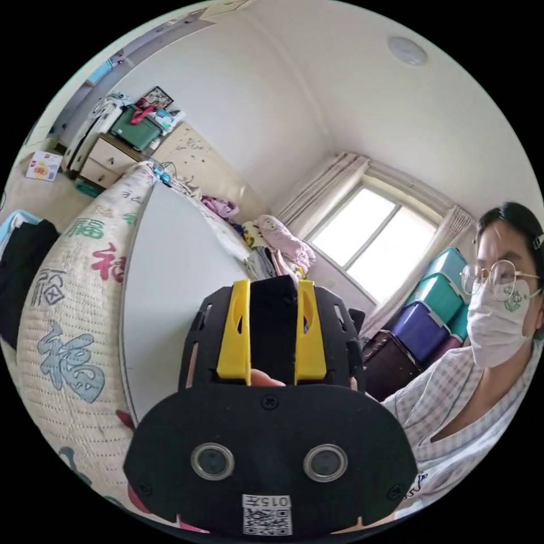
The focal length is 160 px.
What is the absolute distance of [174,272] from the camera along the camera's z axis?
33.9 cm

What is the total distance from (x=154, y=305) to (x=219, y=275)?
32.1 centimetres

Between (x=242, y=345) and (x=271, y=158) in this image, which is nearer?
(x=242, y=345)

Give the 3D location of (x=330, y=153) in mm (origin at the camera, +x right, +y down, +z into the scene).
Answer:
(1193, -2617, 2648)

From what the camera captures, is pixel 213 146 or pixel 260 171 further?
pixel 260 171

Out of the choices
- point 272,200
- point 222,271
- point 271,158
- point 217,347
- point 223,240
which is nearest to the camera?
point 217,347

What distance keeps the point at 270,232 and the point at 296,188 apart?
140.3cm

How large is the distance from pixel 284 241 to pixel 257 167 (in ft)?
4.648

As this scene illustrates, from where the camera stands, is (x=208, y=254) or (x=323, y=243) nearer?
(x=208, y=254)

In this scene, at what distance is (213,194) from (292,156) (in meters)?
1.548

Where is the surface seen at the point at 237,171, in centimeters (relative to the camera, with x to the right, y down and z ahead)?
(-55.7, -157.8, 203.1)

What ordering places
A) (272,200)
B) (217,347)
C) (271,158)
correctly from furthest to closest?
(272,200), (271,158), (217,347)

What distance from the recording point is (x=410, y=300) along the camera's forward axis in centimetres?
129.0

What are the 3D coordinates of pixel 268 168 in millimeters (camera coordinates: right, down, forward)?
(-101, -1793, 2271)

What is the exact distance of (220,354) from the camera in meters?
0.067

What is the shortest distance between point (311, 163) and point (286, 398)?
351.2 centimetres

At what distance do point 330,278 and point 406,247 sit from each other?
49.86 inches

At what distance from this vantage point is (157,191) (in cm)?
71.8

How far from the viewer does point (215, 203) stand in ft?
6.309

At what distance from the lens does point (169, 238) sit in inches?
17.33

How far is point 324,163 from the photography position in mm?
2606

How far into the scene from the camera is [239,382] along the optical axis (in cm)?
6.0

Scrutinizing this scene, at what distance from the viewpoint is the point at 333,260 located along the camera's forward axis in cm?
221.1
